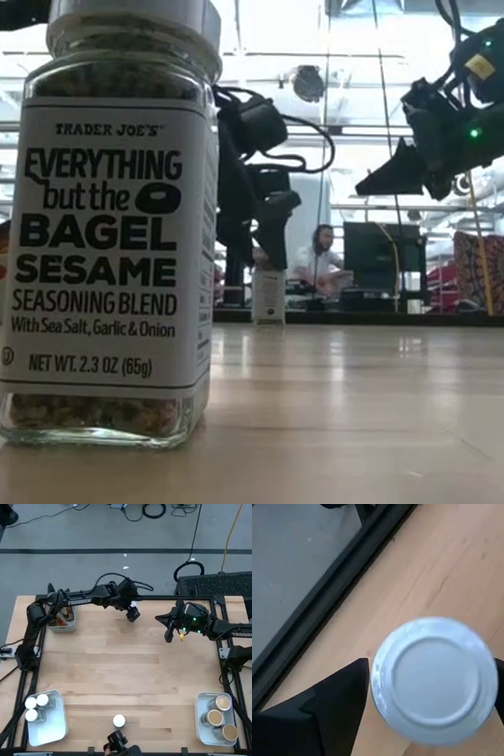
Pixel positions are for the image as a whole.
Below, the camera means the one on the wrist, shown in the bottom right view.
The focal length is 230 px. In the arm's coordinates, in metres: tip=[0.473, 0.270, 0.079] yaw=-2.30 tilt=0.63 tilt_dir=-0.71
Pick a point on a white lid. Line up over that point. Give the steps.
White lid: pixel (434, 678)
Where the gripper would land: (427, 671)
Error right in the picture ≈ 0.000 m
Error up in the picture ≈ -0.006 m
Picture right, in the arm's axes = (cos(yaw), sin(yaw)) = (cos(-2.30), sin(-2.30)) = (-0.666, -0.746)
Picture up, in the arm's axes = (-sin(yaw), cos(yaw)) = (0.746, -0.666)
Move = error right × picture right + error up × picture up = 0.000 × (-0.666, -0.746) + (-0.006) × (0.746, -0.666) = (-0.004, 0.004) m
Target = tip + move = (0.473, 0.270) + (-0.004, 0.004) = (0.469, 0.274) m
Distance to move = √((-0.004)² + 0.004²) = 0.006 m
Lined up to begin with (within 0.02 m)? 0.006 < 0.02, so yes
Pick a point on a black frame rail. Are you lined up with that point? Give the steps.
Black frame rail: pixel (320, 609)
Where the gripper would land: (427, 671)
Error right in the picture ≈ -0.078 m
Error up in the picture ≈ 0.054 m
Picture right, in the arm's axes = (cos(yaw), sin(yaw)) = (cos(-2.30), sin(-2.30)) = (-0.666, -0.746)
Picture up, in the arm's axes = (-sin(yaw), cos(yaw)) = (0.746, -0.666)
Move = error right × picture right + error up × picture up = -0.078 × (-0.666, -0.746) + 0.054 × (0.746, -0.666) = (0.092, 0.022) m
Target = tip + move = (0.473, 0.270) + (0.092, 0.022) = (0.565, 0.292) m
Distance to move = √(0.092² + 0.022²) = 0.095 m
Lined up (within 0.02 m)? 0.095 ≥ 0.02, so no
